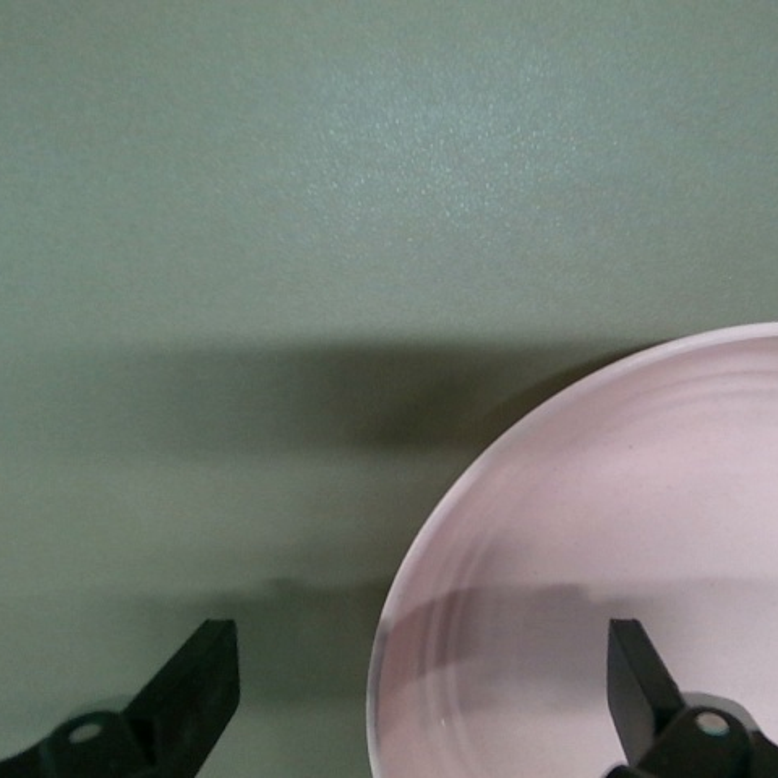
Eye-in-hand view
Please estimate how far the pink plate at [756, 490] lies ahead of the gripper tips along its pointing axis. Answer in mm.
Answer: 7 mm
Whether the pink plate is to the gripper's right.
A: Yes
B: No
Answer: A
up or down in the cam view to aim at the pink plate
A: down
B: up
Answer: B
